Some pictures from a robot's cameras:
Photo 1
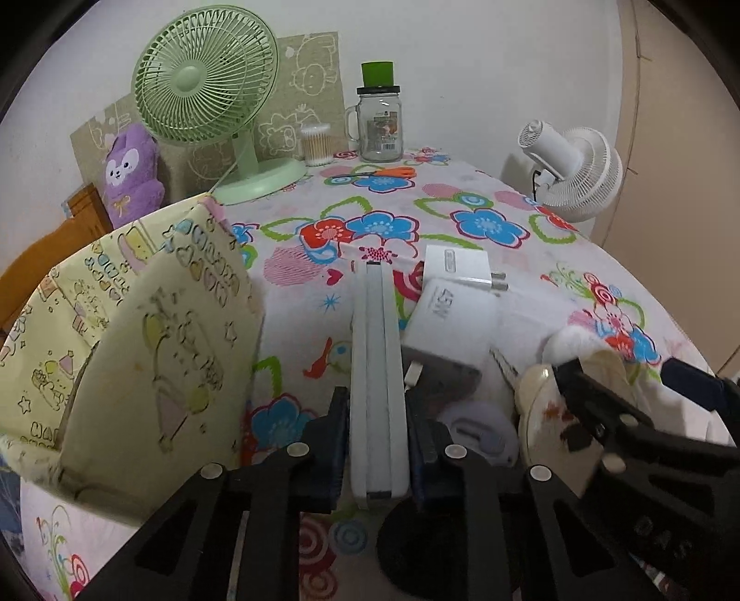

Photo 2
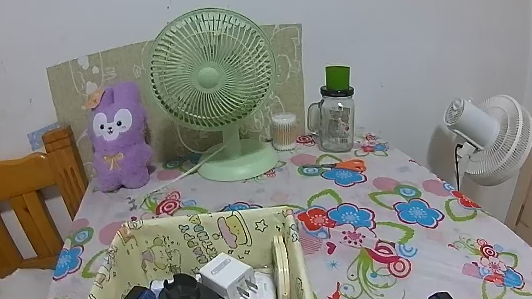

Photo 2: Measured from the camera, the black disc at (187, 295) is 30.4 centimetres away.
